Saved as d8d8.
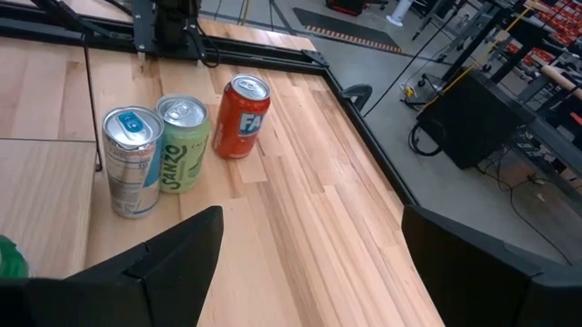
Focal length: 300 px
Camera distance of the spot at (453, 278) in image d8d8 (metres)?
The depth is 0.080 m.
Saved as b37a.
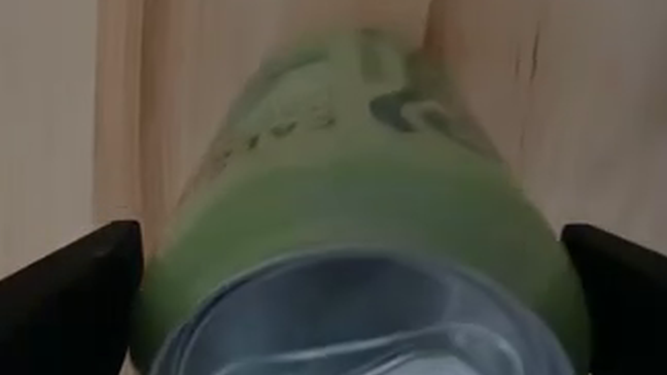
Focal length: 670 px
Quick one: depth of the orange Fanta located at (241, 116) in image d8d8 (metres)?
It's 0.401 m away.
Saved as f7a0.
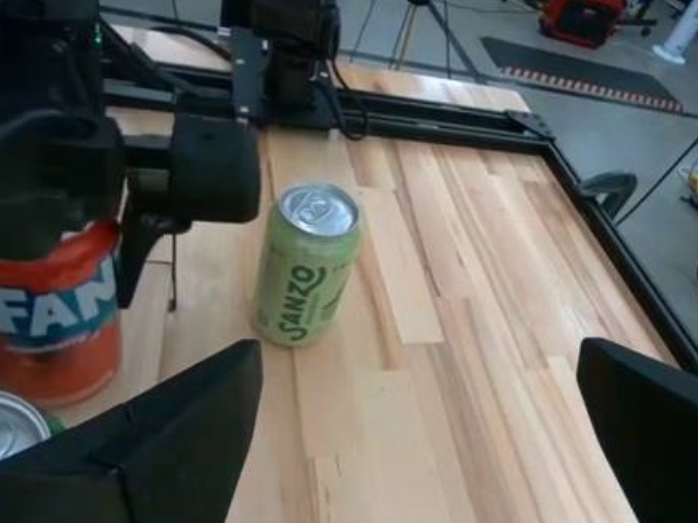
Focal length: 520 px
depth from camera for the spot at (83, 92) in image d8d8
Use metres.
0.447 m, roughly.
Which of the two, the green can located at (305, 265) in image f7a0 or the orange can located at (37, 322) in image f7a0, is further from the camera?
It would be the green can.
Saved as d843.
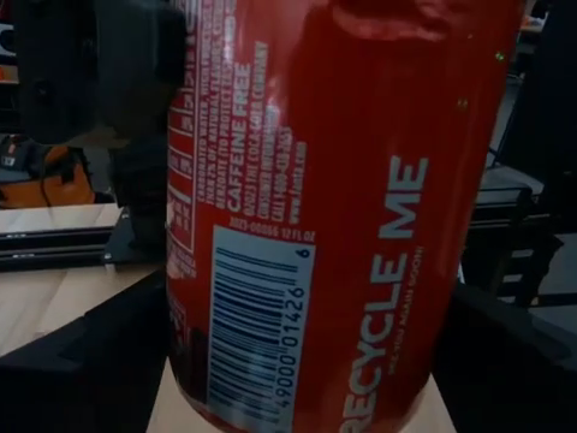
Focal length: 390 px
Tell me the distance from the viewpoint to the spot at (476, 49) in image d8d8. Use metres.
I'd estimate 3.213 m.
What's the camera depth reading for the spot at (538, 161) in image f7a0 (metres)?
0.725 m.
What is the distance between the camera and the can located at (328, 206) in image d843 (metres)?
0.065 m or so.
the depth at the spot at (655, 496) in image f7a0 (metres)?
I'd say 0.080 m.
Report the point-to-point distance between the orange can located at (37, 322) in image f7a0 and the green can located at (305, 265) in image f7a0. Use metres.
Around 0.155 m, point to point.
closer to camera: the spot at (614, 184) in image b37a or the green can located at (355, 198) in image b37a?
The green can located at (355, 198) in image b37a is the nearer one.
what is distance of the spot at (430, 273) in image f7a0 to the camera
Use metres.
The camera is 0.511 m from the spot at (430, 273) in image f7a0.
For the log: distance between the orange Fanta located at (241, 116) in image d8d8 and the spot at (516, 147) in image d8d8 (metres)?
Best guess: 2.720 m.
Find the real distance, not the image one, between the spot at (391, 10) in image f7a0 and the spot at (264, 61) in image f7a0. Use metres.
approx 2.892 m
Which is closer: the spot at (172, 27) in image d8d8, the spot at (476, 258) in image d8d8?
The spot at (476, 258) in image d8d8, I think.
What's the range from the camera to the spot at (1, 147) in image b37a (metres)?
Depth: 0.201 m.
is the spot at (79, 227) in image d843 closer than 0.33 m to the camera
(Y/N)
N
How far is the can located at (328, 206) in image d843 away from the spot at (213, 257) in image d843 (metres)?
Around 0.023 m, point to point.
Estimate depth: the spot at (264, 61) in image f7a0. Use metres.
I'd say 0.673 m.
